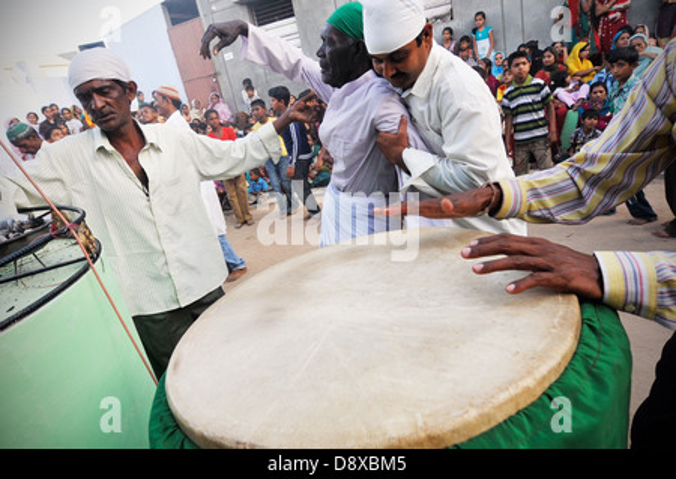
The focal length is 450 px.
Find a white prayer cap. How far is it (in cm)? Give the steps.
Pixel: (96, 66)
Edge pixels: (68, 69), (128, 66)
Size in pixels = sqrt((128 - 68)^2 + (69 - 66)^2) = 60 px
Actual size: about 19.0 cm
Depth = focal length * actual size / size in pixels = 450 * 19.0 / 60 = 142.5 cm
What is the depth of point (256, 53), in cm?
207.9
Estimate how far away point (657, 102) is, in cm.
92.9
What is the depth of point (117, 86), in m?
1.488
